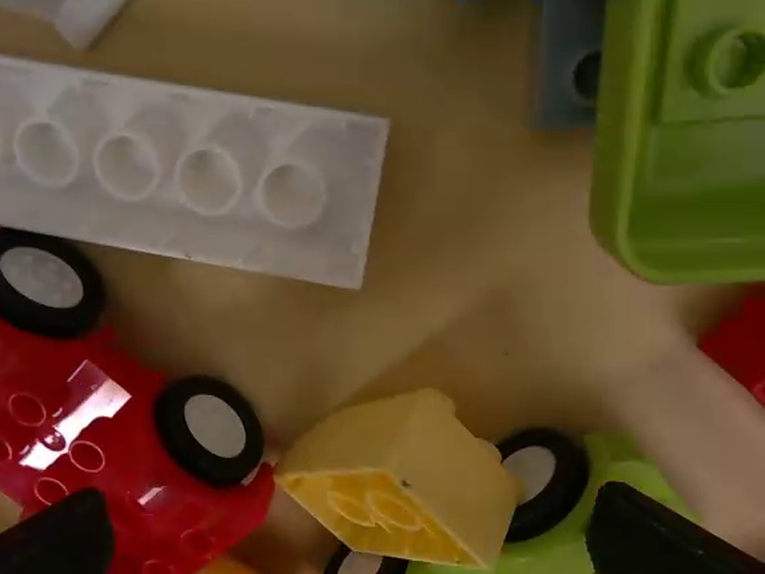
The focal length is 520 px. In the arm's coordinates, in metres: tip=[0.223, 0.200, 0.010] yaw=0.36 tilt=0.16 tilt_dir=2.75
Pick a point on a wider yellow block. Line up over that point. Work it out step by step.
Wider yellow block: at (389, 473)
Going straight down, the gripper lands at: (358, 479)
Error right in the picture ~ 0.007 m
Error up in the picture ~ 0.006 m
Picture right, in the arm's axes = (cos(yaw), sin(yaw)) = (cos(0.36), sin(0.36)) = (0.936, 0.352)
Picture up, in the arm's axes = (-sin(yaw), cos(yaw)) = (-0.352, 0.936)
Move = error right * picture right + error up * picture up = 0.007 * (0.936, 0.352) + 0.006 * (-0.352, 0.936) = (0.004, 0.008) m
New position = tip + move = (0.223, 0.200) + (0.004, 0.008) = (0.227, 0.208) m
Distance to move = sqrt(0.004**2 + 0.008**2) = 0.009 m
Already lined up (within 0.02 m)? 0.009 < 0.02, so yes
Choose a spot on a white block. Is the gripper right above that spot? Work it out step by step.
White block: at (143, 166)
Going straight down, the gripper lands at: (358, 479)
Error right in the picture ~ -0.044 m
Error up in the picture ~ 0.059 m
Picture right, in the arm's axes = (cos(yaw), sin(yaw)) = (cos(0.36), sin(0.36)) = (0.936, 0.352)
Picture up, in the arm's axes = (-sin(yaw), cos(yaw)) = (-0.352, 0.936)
Move = error right * picture right + error up * picture up = -0.044 * (0.936, 0.352) + 0.059 * (-0.352, 0.936) = (-0.062, 0.040) m
New position = tip + move = (0.223, 0.200) + (-0.062, 0.040) = (0.161, 0.240) m
Distance to move = sqrt((-0.062)**2 + 0.040**2) = 0.074 m
Lined up (within 0.02 m)? 0.074 >= 0.02, so no
